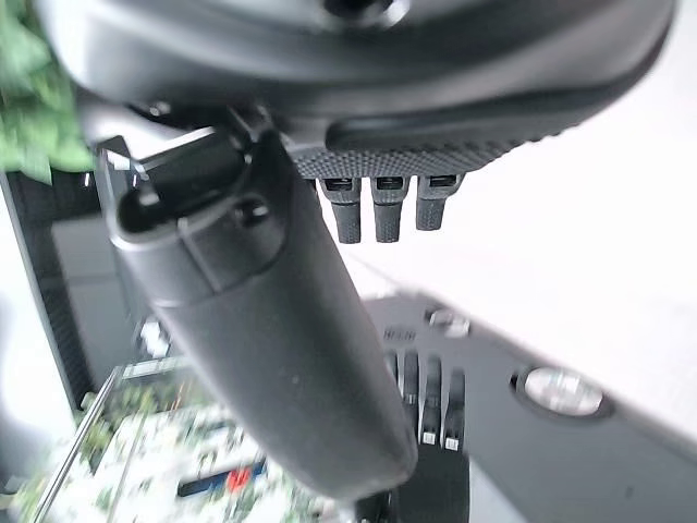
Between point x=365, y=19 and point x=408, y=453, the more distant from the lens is point x=408, y=453.
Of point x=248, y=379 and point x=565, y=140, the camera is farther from point x=565, y=140.
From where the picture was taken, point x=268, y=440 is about 84mm away.
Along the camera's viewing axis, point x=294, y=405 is 78mm out.
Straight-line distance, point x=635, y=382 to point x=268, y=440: 841mm.
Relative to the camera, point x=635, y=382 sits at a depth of 651mm.
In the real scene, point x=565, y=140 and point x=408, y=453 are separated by 834mm, point to point.
